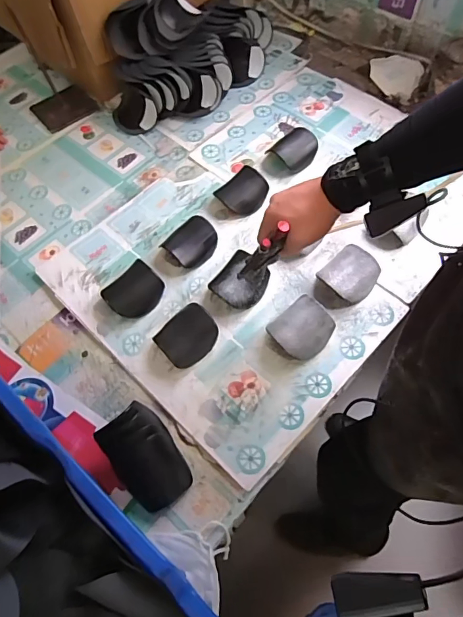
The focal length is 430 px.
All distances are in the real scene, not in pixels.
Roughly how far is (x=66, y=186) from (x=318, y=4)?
0.768 metres

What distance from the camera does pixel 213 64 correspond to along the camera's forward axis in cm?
91.2

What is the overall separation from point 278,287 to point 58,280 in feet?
1.280

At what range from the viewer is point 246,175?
32.18 inches

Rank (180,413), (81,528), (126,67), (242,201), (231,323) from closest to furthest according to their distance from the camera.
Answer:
(81,528) → (180,413) → (231,323) → (242,201) → (126,67)

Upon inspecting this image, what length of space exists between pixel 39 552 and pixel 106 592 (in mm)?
78

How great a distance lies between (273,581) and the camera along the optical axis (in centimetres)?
106.6

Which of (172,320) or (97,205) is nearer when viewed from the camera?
(172,320)

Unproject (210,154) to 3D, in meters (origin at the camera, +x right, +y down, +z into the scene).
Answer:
(-0.043, -0.321, 0.894)

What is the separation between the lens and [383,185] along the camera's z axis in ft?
1.608

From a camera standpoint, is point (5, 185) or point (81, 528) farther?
point (5, 185)

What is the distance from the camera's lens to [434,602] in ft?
3.165

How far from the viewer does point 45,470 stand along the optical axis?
0.482 meters

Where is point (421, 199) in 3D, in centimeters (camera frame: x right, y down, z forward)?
(21.3, -12.2, 48.2)

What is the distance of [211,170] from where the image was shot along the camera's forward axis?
2.858ft

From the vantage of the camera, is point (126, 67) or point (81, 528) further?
point (126, 67)

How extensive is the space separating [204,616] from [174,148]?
2.698ft

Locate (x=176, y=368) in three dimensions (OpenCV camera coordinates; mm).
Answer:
(-86, 94, 672)

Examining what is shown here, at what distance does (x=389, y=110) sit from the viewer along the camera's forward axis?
931 millimetres

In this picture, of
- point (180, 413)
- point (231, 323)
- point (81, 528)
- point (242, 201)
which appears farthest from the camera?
point (242, 201)

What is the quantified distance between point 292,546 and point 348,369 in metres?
0.737

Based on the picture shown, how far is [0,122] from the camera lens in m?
0.995

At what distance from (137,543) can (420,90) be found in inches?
39.32
